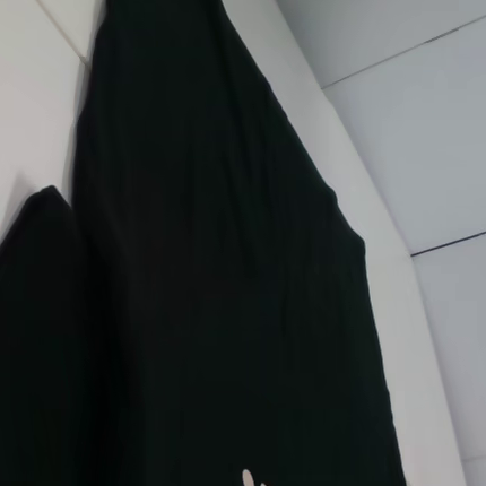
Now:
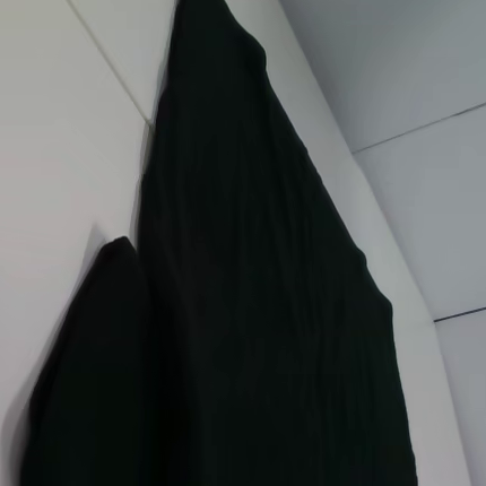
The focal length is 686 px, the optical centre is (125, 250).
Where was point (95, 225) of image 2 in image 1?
[20, 174]
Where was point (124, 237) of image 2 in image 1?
[53, 187]
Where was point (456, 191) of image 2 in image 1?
[428, 122]
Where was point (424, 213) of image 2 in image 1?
[397, 146]
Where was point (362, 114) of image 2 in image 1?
[330, 46]
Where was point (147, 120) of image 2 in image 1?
[82, 57]
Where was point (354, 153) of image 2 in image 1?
[324, 87]
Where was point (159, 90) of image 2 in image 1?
[97, 25]
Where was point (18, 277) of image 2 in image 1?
out of view
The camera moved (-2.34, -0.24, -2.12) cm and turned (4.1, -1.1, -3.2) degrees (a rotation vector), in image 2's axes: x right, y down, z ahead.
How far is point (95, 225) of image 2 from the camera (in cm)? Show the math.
Same point in image 1: (20, 174)
Lens distortion: small
With the camera's turn undone = (20, 174) rotated by (-4.1, 1.1, 3.2) degrees = (37, 218)
Parallax in x = 37 - 95 = -58 px
Pixels from centre = 37 - 125 = -88 px
Depth = (focal length * move right - pixels from centre * move ahead) / parallax = (686 * (-2.34) - (-88) * (-2.12)) / (-58) = (-1605.24 - 186.56) / (-58) = -1791.8 / (-58) = 30.9 cm
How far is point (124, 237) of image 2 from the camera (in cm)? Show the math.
Same point in image 1: (53, 187)
Lens distortion: small
With the camera's turn undone = (53, 187) rotated by (-4.1, 1.1, 3.2) degrees = (69, 233)
Parallax in x = 69 - 124 = -55 px
Pixels from centre = 69 - 125 = -56 px
Depth = (focal length * move right - pixels from centre * move ahead) / parallax = (686 * (-2.34) - (-56) * (-2.12)) / (-55) = (-1605.24 - 118.72) / (-55) = -1723.96 / (-55) = 31.3 cm
